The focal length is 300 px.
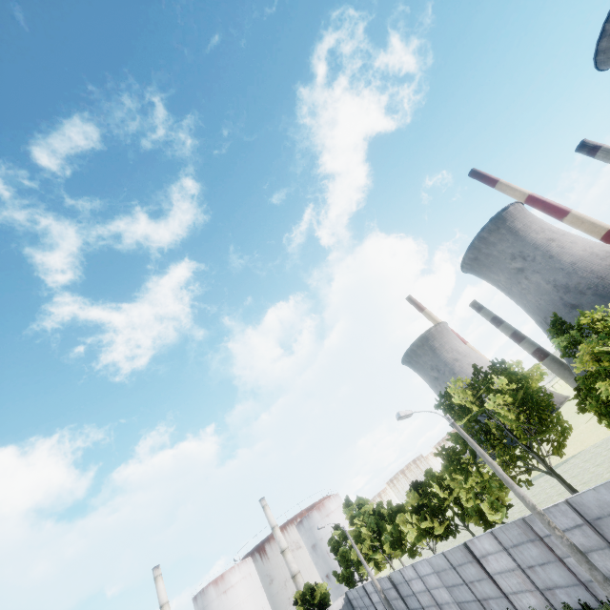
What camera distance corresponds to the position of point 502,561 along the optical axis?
55.3ft

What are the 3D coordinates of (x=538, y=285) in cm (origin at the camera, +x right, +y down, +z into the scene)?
(5955, -497, 7762)

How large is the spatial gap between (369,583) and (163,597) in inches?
2007

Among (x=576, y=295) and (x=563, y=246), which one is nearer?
(x=576, y=295)

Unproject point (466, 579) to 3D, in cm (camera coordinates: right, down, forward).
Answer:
(1040, 1769, 1962)

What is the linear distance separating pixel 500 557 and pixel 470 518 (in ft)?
24.0

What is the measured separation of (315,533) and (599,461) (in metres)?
61.8

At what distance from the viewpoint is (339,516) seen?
72188mm

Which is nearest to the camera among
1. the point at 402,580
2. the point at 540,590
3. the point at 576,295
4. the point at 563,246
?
the point at 540,590

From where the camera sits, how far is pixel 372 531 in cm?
3444

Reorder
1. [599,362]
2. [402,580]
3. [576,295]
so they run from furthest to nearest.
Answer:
[576,295] > [402,580] > [599,362]

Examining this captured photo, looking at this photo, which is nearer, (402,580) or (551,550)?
(551,550)

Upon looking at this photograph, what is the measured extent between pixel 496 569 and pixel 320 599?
36.7m

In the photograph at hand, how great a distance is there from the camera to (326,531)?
229 feet

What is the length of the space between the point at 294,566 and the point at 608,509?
7225cm

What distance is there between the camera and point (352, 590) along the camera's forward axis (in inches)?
1479

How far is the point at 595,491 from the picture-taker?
12.0m

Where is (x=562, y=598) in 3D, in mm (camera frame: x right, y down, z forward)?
(12204, 13874, 14438)

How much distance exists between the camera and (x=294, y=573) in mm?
63750

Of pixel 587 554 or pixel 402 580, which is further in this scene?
pixel 402 580

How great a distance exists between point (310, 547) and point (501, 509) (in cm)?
6450

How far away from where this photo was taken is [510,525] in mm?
15805

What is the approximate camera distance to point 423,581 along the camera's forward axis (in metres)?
24.0
